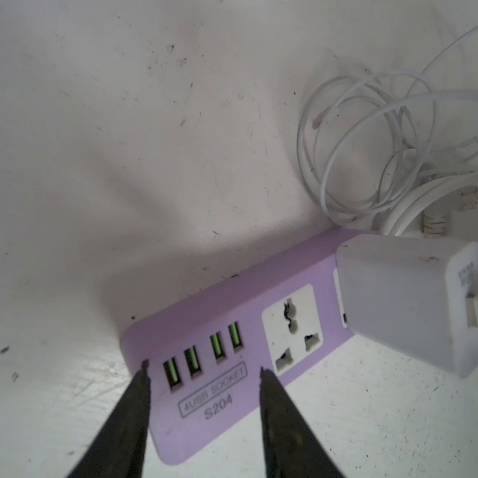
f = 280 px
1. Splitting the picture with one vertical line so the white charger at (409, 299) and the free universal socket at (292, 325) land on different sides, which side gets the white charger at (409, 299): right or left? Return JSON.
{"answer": "right"}
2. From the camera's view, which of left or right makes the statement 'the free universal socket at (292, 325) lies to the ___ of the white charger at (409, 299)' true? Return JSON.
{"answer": "left"}
